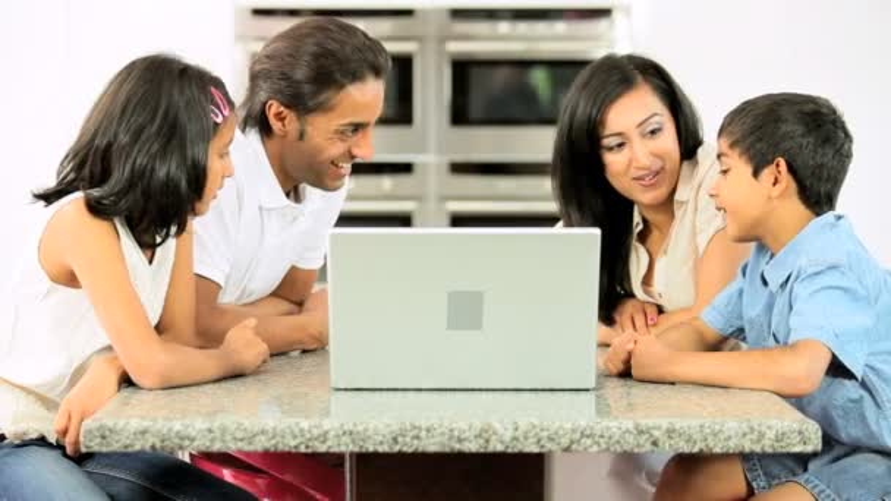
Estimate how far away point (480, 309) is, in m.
3.392
